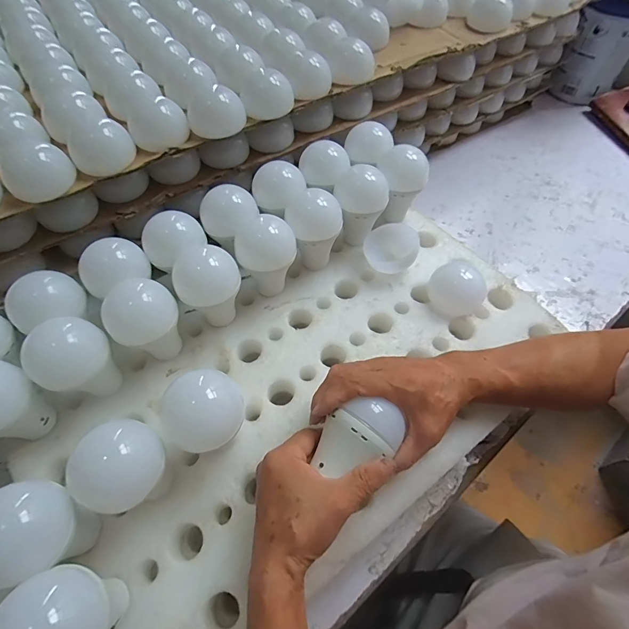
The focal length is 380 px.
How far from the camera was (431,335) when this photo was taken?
17.12 inches

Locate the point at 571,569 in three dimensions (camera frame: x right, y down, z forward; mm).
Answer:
(205, 204, 306)

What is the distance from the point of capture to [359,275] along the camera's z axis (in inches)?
19.09

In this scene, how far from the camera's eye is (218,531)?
331mm

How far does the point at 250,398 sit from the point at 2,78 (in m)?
0.504

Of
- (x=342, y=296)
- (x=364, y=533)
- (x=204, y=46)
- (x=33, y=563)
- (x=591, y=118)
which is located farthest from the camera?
(x=591, y=118)

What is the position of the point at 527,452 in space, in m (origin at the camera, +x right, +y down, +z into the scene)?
(0.642, 0.416, 1.150)

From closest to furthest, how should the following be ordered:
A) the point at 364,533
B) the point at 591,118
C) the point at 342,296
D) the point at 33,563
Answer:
the point at 33,563
the point at 364,533
the point at 342,296
the point at 591,118

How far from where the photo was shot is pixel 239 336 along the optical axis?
0.436 metres

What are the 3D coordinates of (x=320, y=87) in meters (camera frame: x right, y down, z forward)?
(0.008, -0.297, 0.501)

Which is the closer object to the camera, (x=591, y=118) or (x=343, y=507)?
(x=343, y=507)

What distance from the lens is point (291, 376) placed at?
409mm

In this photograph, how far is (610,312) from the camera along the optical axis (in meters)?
0.541

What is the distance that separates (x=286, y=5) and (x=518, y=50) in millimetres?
409

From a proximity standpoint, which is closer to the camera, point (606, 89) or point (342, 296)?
point (342, 296)

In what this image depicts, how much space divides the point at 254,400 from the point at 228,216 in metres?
0.203

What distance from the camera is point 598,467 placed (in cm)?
111.9

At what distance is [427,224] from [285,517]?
0.415 meters

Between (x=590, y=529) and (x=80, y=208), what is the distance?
1.368 meters

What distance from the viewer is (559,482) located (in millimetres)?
1110

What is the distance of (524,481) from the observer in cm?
110.7

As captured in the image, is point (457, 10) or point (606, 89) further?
point (606, 89)

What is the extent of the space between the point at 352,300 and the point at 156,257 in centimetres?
22.5
